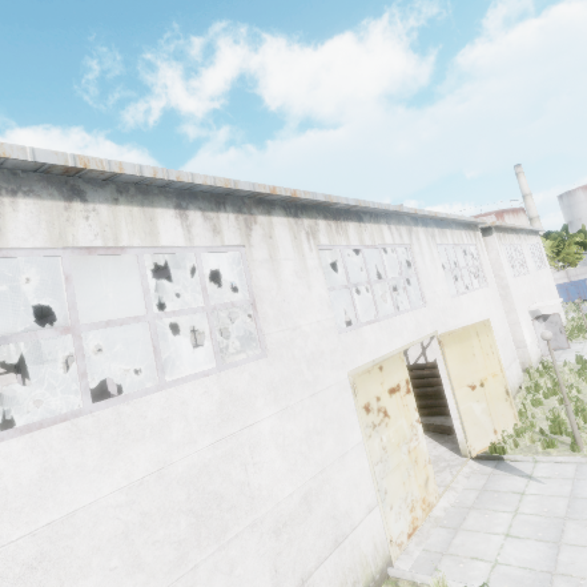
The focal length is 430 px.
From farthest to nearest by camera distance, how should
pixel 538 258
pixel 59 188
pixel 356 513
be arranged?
pixel 538 258, pixel 356 513, pixel 59 188

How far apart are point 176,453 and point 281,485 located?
2.26m

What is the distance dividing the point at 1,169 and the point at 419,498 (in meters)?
11.0

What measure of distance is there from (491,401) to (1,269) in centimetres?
1581

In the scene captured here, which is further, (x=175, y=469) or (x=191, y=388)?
(x=191, y=388)

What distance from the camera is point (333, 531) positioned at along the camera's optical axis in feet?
27.1

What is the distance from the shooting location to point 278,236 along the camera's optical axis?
8783mm

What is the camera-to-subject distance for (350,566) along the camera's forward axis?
8435mm

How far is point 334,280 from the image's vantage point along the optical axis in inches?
1062

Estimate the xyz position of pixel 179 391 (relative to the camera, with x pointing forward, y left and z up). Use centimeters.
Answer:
(620, 167, -140)

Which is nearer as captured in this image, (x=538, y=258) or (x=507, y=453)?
(x=507, y=453)

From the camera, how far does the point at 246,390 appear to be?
23.8ft

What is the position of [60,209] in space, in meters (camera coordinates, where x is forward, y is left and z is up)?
(5.30, 3.03, 1.10)

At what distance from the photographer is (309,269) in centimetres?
940

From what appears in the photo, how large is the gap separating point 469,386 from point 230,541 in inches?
407

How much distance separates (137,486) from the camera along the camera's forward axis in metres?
5.48

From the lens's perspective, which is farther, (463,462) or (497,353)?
(497,353)

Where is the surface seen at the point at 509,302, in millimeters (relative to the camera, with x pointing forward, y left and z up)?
(23842, -11602, -397)

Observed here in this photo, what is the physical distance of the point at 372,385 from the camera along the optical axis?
10339mm

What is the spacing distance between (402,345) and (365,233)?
3.26 meters

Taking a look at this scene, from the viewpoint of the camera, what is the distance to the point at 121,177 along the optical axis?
5.84 meters

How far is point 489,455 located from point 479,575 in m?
5.57

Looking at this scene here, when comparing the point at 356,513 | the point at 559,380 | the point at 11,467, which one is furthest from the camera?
the point at 559,380
